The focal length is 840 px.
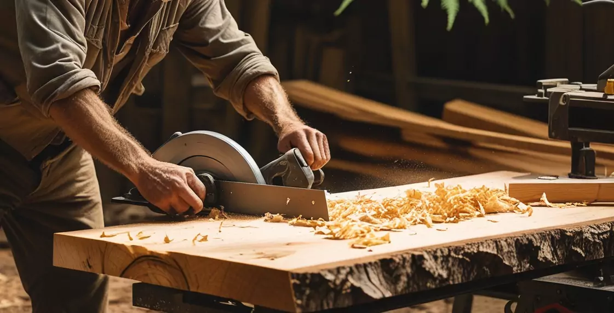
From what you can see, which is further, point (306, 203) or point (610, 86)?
point (610, 86)

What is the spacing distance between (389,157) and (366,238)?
2.67 metres

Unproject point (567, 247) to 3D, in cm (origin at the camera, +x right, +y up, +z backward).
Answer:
(74, -26, -238)

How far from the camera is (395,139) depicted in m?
4.71

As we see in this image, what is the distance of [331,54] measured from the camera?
17.1ft

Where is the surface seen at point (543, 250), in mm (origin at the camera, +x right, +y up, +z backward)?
(648, -257, -2301)

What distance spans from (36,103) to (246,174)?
652 mm

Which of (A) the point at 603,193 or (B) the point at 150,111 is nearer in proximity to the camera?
(A) the point at 603,193

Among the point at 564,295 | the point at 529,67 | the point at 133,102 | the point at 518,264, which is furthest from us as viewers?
the point at 133,102

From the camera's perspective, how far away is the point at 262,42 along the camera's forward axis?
543cm

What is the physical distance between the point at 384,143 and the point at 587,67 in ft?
3.81

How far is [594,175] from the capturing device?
3.03 meters

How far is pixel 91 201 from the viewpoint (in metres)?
3.27

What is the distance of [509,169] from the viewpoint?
4.34 metres

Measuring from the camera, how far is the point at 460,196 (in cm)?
265

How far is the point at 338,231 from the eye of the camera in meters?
2.19

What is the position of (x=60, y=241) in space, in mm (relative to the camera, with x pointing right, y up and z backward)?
(-658, -227, -2242)

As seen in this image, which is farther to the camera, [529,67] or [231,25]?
[529,67]

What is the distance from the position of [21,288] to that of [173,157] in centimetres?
292

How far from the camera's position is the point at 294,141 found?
2.83 meters

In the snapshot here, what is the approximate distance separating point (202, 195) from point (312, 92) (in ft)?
8.77

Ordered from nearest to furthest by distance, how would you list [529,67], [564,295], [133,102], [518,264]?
[518,264], [564,295], [529,67], [133,102]

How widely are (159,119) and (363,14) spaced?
1.76 meters
